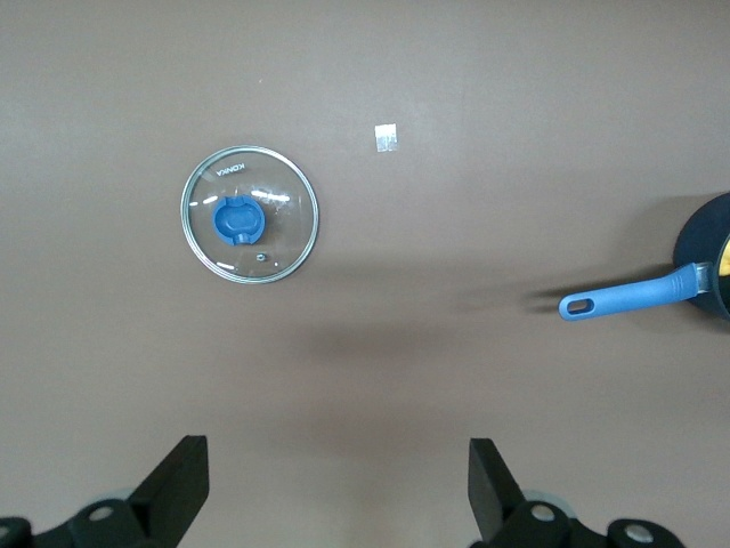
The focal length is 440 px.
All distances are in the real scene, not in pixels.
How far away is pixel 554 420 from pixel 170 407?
0.527m

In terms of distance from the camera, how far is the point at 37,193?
554mm

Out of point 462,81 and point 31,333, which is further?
point 31,333

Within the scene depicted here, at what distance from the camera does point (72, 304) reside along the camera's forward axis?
584mm

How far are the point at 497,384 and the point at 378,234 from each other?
0.254m

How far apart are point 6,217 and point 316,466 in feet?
1.718

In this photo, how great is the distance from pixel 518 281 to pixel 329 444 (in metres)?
0.338

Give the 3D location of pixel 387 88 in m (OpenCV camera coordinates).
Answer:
(0.022, -0.222, 0.514)

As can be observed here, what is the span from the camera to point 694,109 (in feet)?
1.665

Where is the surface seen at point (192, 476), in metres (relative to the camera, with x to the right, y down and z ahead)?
(-0.055, 0.061, 0.136)

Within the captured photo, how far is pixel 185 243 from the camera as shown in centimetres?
56.2

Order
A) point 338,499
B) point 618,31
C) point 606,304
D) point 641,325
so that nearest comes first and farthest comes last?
point 606,304 < point 618,31 < point 641,325 < point 338,499

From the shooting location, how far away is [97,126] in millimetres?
534

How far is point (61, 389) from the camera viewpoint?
0.611m

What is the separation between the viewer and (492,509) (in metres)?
0.121

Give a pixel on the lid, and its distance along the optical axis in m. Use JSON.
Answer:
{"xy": [241, 220], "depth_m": 0.503}

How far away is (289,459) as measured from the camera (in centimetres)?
62.1

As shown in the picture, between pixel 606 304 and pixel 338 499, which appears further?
pixel 338 499
